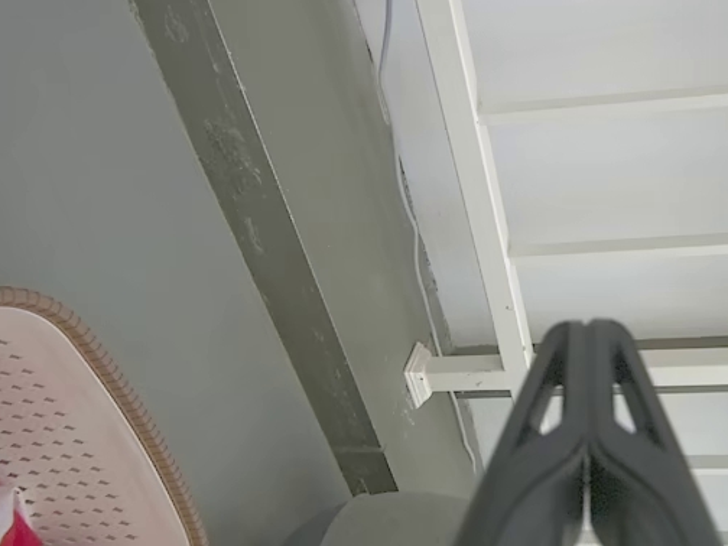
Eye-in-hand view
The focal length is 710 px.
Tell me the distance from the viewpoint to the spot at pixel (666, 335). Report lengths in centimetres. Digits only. 107.6
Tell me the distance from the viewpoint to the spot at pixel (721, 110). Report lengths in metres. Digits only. 0.910
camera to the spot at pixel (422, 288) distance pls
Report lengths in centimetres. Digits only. 112.6
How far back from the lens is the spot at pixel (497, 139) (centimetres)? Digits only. 104.7
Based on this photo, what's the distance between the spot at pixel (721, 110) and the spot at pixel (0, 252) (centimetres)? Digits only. 84.3
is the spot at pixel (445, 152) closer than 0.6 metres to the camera No.
